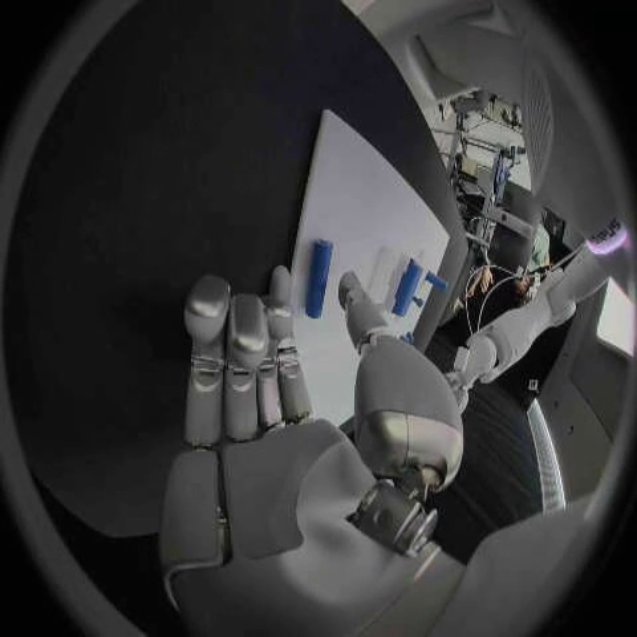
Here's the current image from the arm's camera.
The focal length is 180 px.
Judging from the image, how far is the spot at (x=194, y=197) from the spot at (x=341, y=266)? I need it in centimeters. 12.4 cm
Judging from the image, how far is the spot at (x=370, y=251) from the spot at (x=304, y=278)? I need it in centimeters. 7.9 cm
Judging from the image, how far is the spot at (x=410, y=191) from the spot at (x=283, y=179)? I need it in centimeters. 15.6 cm
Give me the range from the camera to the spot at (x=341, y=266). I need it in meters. 0.158 m
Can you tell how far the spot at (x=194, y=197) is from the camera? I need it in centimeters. 7.7 cm
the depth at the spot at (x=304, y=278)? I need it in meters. 0.141 m
